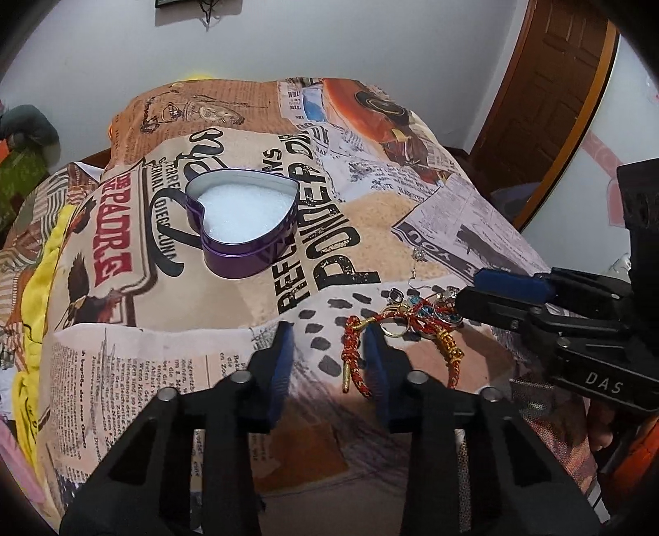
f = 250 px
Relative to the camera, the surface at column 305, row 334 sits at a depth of 12 cm.
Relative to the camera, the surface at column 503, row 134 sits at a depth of 143 cm.
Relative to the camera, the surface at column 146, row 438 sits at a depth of 5 cm.
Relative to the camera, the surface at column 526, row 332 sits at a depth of 9 cm.
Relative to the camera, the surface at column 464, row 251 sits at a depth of 22 cm.
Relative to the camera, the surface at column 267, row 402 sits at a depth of 7 cm.
